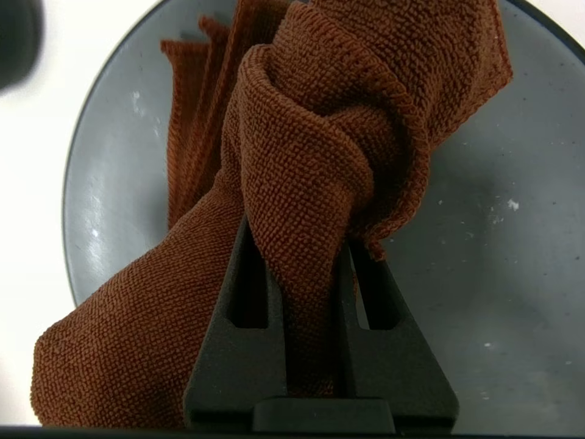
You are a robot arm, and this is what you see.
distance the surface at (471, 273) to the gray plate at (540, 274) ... 0.02 metres
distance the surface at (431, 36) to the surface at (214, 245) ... 0.08 metres
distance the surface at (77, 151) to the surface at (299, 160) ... 0.16 metres
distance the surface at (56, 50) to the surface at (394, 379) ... 0.23 metres
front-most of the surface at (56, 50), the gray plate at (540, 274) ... the gray plate at (540, 274)
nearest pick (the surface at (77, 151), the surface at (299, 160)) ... the surface at (299, 160)
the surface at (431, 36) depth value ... 0.10 metres
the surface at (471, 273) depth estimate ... 0.15 metres
